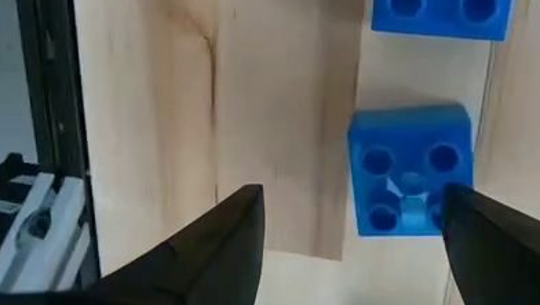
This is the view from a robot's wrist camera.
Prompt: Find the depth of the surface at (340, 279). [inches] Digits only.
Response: 6.0

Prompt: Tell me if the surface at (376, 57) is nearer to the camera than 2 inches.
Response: No

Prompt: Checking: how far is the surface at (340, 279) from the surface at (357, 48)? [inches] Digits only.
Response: 3.0

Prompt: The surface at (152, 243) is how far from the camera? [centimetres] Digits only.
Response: 17.2

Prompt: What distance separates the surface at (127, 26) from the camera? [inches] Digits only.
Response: 5.7

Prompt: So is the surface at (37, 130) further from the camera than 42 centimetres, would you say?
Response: No

